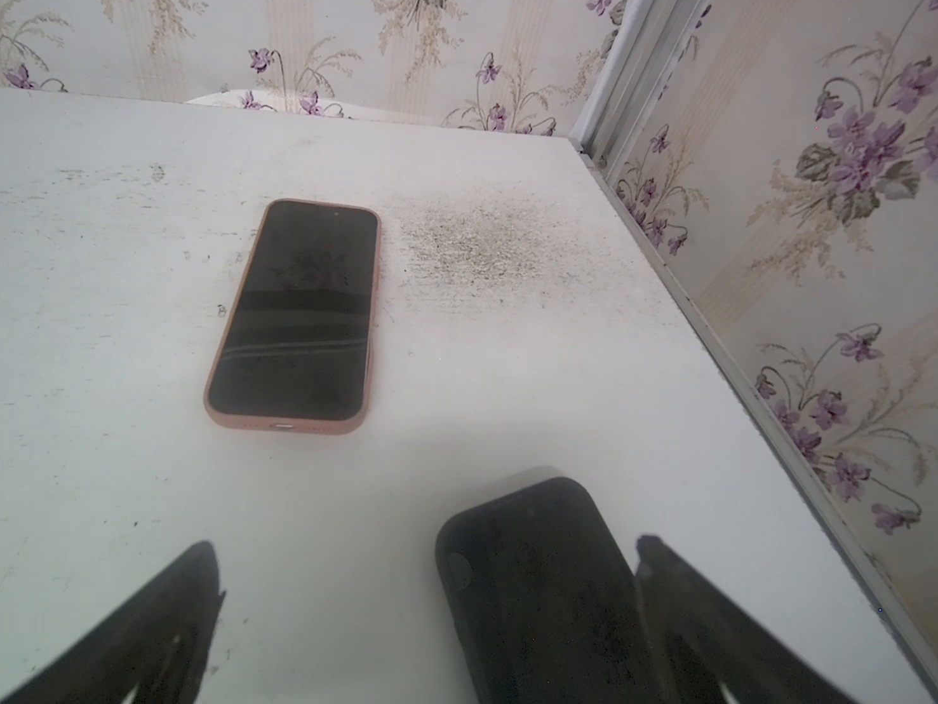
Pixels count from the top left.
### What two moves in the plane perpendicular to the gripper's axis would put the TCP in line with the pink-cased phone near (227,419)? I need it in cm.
left: 8.7 centimetres and down: 3.4 centimetres

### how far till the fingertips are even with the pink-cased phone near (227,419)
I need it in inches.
3.5 inches

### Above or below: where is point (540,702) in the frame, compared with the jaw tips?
below

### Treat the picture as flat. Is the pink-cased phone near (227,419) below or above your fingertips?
above

